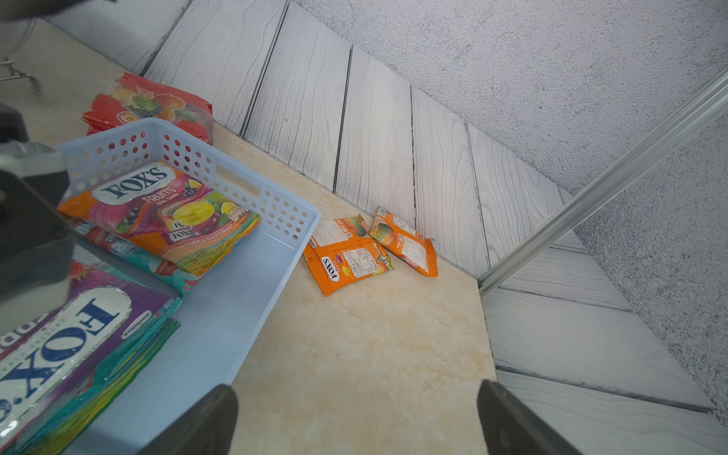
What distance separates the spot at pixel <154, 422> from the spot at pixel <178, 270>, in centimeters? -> Just about 13.1cm.
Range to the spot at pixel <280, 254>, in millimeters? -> Roughly 388mm from the viewpoint.
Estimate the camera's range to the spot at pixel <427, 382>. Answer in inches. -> I'd say 14.7in.
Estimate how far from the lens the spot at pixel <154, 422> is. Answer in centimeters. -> Its depth is about 21.6cm.
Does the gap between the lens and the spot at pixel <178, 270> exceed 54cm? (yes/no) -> no
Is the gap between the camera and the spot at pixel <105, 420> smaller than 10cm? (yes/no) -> no
